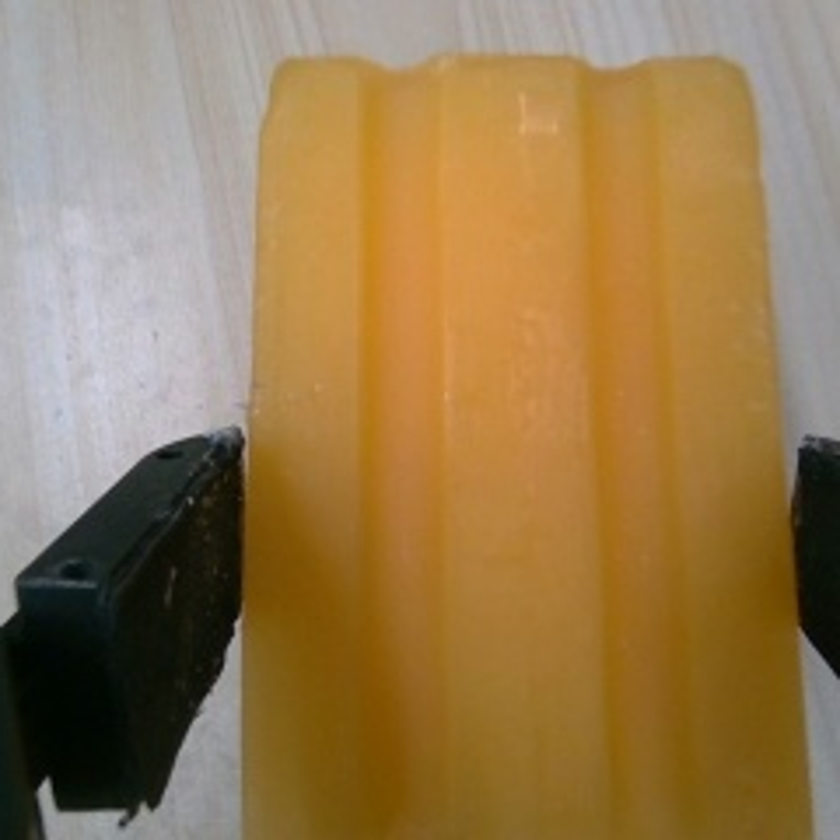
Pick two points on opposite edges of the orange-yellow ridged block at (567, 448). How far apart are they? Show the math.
Physical size ≈ 6.1 cm
Endpoints: (253, 448), (778, 448)
Size in pixels = 778 − 253 = 525 px
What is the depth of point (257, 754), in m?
0.085
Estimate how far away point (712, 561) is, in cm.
9.1
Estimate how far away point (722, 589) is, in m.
0.089
